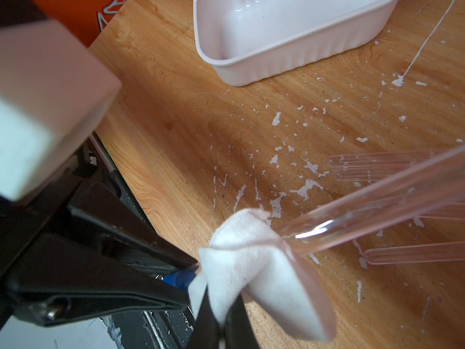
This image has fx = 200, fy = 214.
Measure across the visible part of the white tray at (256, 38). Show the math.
Physical size: about 21.6 cm
Opposite edges: (195, 43), (366, 43)
Size in the image = 366 - 195 = 171 px
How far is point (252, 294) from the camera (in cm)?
7.7
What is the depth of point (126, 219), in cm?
11.1
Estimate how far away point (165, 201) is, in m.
0.300
